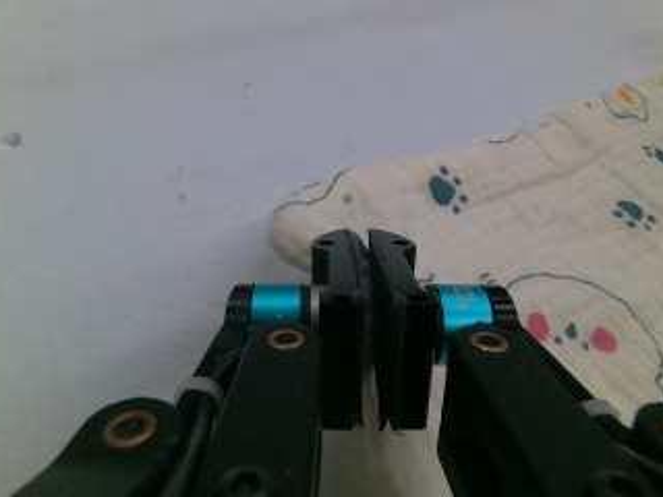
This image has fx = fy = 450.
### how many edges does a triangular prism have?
A triangular prism has 9 edges.

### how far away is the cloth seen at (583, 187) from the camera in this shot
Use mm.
The depth is 184 mm.

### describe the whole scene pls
A black two-jaw gripper with shiny blue fittings reaches in from the bottom of the frame, its jaws close together. A cream cloth with dark paw prints and a cartoon face with pink cheeks covers the right side. The rest is a plain whitish surface with a few small dark marks.

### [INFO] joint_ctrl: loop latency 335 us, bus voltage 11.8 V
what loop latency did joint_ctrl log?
It logged a loop latency of 335 us.

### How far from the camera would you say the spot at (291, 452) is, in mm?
That's 50 mm.

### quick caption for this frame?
A black gripper with blue-teal metal parts is at the edge of a cream cloth printed with paw prints, on a pale surface.

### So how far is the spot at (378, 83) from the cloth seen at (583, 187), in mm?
Looks like 95 mm.

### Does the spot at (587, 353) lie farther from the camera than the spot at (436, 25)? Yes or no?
No.

